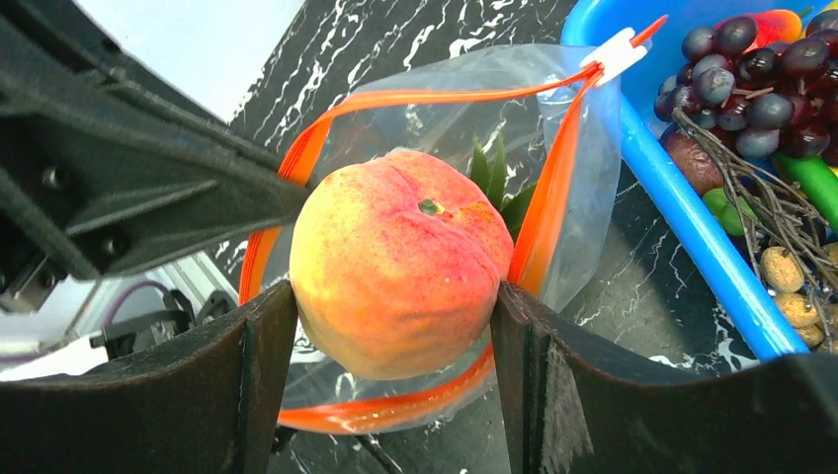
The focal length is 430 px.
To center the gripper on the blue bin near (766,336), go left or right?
Right!
